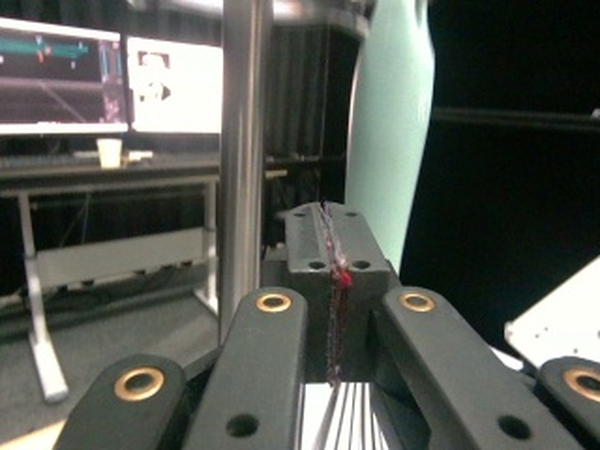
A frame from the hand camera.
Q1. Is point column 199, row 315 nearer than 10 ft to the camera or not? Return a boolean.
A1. true

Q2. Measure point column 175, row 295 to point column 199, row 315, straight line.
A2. about 0.8 ft

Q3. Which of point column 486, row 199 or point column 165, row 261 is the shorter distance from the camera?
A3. point column 486, row 199

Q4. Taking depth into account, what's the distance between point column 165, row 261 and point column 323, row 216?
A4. about 5.9 ft

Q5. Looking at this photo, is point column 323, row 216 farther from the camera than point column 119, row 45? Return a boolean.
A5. false

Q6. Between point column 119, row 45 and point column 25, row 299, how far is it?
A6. about 4.1 ft

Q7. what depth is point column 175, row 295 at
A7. about 6.9 ft

